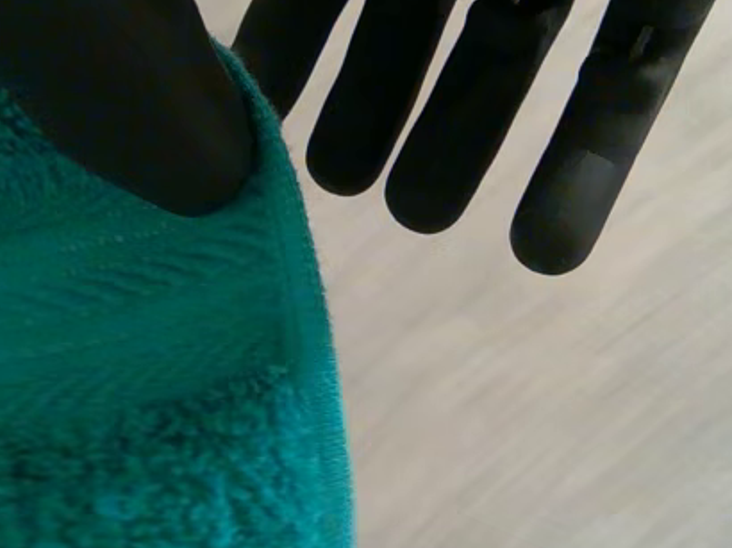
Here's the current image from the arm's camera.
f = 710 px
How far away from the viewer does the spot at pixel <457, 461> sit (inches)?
approx. 22.2 in

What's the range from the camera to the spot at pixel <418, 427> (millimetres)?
approx. 560 mm

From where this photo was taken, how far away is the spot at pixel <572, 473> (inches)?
approx. 22.6 in

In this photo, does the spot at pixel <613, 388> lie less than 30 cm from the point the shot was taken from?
no

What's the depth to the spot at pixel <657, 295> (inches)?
approx. 22.6 in

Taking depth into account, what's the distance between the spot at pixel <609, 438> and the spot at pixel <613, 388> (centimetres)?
approx. 4.0 cm

